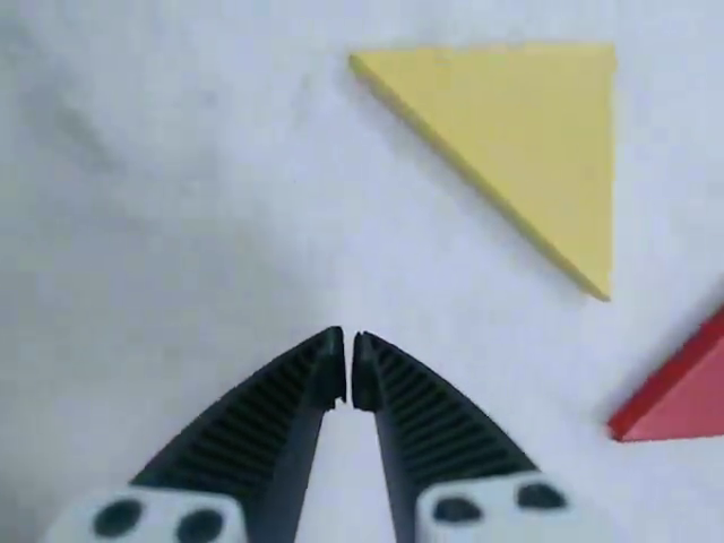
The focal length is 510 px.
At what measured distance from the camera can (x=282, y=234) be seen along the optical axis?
140 millimetres

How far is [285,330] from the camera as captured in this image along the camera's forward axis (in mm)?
143

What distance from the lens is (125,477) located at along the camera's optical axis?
0.144 meters

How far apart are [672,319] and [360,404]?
3.92 inches

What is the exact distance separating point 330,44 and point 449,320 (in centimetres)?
8.2

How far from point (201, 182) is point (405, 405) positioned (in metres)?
0.081

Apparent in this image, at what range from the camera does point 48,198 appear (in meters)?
0.134

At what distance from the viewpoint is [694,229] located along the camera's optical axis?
0.150 m

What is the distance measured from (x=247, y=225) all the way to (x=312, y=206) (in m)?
0.019

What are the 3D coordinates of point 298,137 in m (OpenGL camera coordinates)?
(-0.020, 0.036, -0.138)

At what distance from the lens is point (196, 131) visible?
136mm

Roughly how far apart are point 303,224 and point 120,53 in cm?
6.4

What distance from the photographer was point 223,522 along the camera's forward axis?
7.3 centimetres

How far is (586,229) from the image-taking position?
144 millimetres

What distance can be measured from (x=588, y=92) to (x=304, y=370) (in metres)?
0.107

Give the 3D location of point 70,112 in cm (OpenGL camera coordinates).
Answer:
(-7.8, 4.1, -13.2)

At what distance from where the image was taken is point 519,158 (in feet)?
0.461

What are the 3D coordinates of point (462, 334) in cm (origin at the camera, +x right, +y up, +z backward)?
(2.6, -1.8, -14.8)
